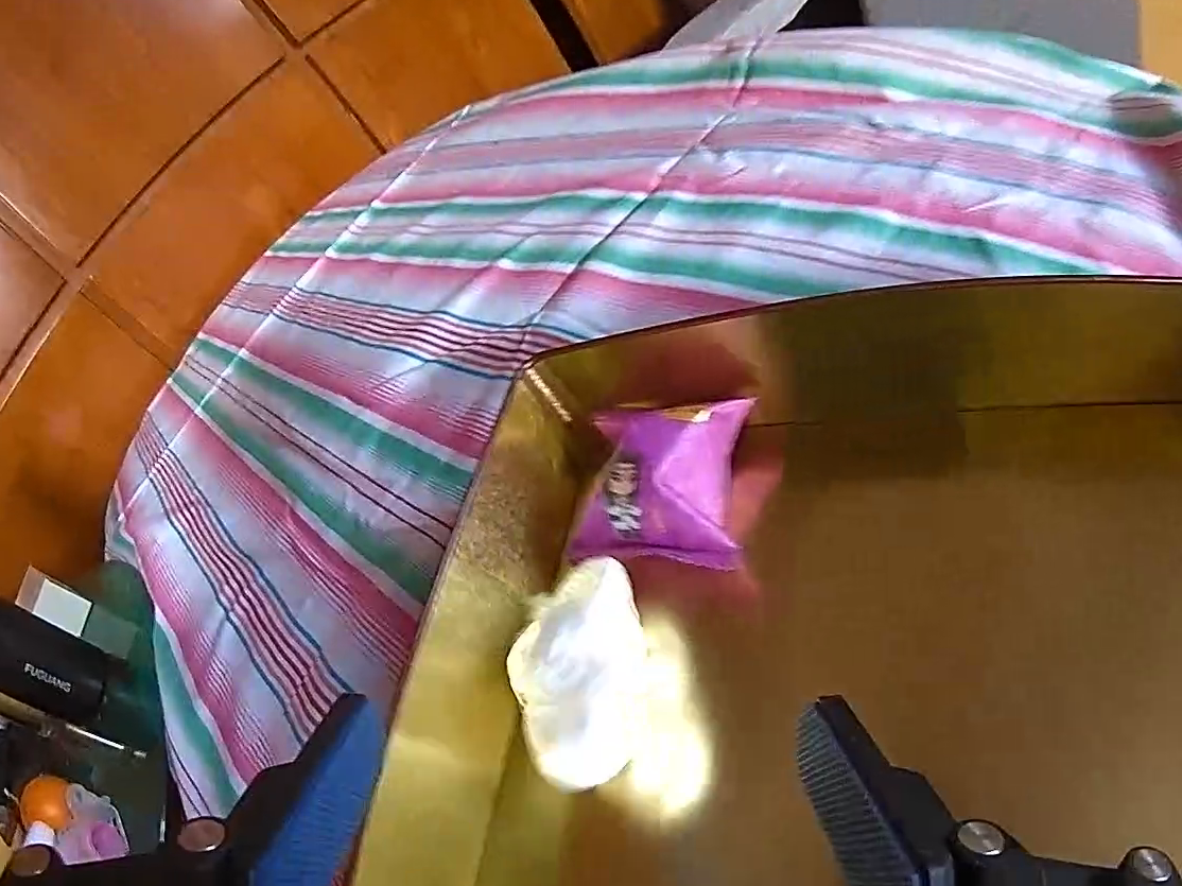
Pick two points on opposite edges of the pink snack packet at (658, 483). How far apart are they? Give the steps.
Real size ~ 4.4 cm
Opposite edges: (654, 558), (663, 409)
Size in pixels = sqrt((663 - 654)**2 + (558 - 409)**2) = 149 px
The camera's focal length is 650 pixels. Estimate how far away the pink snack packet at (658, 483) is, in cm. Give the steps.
Depth = focal length * real size / size in pixels = 650 * 4.4 / 149 = 19.2 cm
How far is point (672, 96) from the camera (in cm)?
36.2
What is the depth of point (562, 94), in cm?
43.0
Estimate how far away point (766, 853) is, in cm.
14.9
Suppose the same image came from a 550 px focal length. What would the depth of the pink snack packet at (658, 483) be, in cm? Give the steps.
Depth = focal length * real size / size in pixels = 550 * 4.4 / 149 = 16.2 cm
